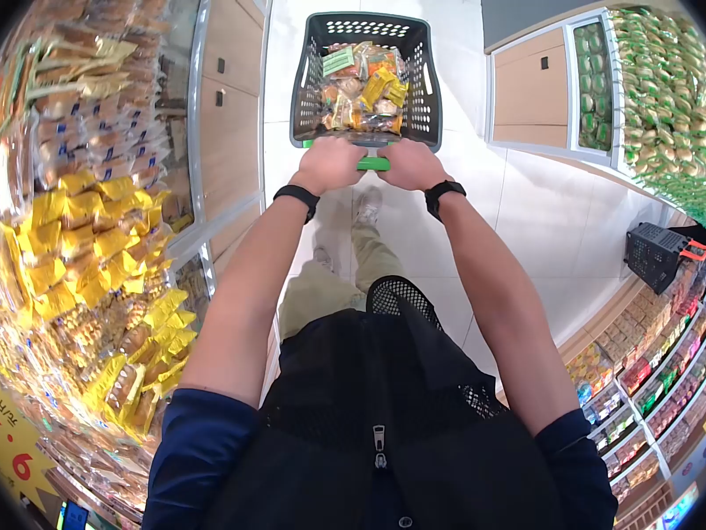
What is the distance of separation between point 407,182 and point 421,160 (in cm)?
4.3

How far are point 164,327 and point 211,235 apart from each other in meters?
0.33

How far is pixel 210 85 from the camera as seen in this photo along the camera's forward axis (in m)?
0.56

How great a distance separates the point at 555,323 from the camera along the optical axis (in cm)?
152.1

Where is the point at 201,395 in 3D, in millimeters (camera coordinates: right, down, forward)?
(-122, 104, 174)

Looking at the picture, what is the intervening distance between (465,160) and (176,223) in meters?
1.23

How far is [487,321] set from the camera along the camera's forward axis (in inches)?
11.06

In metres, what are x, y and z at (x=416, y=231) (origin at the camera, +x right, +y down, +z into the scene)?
(0.274, -0.144, 1.150)

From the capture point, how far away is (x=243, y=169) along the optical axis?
0.90 m

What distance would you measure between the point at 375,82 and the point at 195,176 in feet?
2.19

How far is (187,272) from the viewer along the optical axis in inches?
24.08

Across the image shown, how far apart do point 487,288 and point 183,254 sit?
2.160ft

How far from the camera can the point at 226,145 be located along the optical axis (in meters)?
0.76

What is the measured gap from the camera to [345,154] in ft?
1.31

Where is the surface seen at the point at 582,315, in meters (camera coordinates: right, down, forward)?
(1.784, 0.402, 1.524)

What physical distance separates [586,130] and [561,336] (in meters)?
1.73

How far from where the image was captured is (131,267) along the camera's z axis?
34.7 centimetres

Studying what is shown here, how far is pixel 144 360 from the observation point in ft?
1.28
